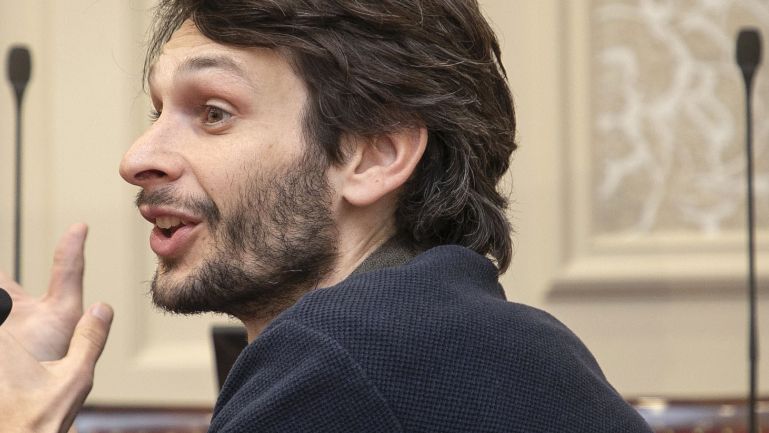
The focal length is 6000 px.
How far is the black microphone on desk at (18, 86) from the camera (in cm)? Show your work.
Edges: (18, 44), (18, 282)
Actual size ≈ 16.2 cm
Apparent size = 282 − 44 = 238 px
Depth = focal length × actual size / apparent size = 6000 × 16.2 / 238 = 408.4 cm
